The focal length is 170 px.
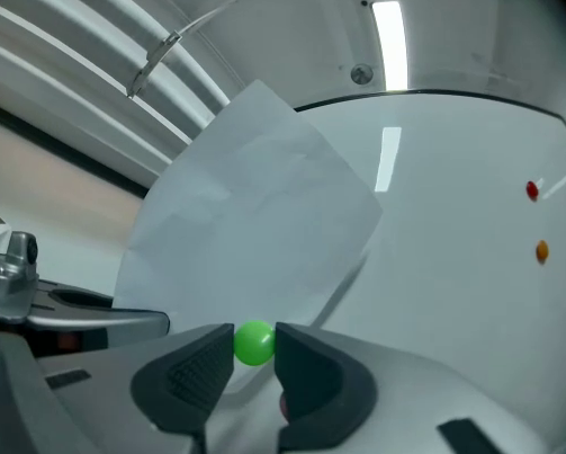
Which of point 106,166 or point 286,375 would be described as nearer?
point 286,375

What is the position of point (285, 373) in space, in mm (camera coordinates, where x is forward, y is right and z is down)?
(84, 5, 89)

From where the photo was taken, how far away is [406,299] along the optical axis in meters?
0.20

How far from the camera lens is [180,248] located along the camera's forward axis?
12.8 centimetres

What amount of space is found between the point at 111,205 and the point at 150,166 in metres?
0.44

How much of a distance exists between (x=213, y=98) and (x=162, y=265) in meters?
0.85

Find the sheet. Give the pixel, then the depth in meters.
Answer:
(254, 219), 0.160 meters

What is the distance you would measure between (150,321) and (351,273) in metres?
0.25

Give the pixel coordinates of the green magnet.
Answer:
(254, 341)

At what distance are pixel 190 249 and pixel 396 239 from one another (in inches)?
10.66

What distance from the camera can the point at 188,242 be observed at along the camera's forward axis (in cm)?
13.2

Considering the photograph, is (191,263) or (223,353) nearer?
(223,353)

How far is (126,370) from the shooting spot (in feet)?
0.10

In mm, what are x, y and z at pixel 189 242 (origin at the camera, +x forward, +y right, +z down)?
(133, -81, 13)

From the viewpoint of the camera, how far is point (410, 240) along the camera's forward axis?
0.23 m

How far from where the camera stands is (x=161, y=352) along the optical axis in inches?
1.94

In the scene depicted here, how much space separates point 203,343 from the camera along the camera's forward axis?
68 millimetres

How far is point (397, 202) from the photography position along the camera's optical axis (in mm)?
255

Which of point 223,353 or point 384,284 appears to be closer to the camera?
point 223,353
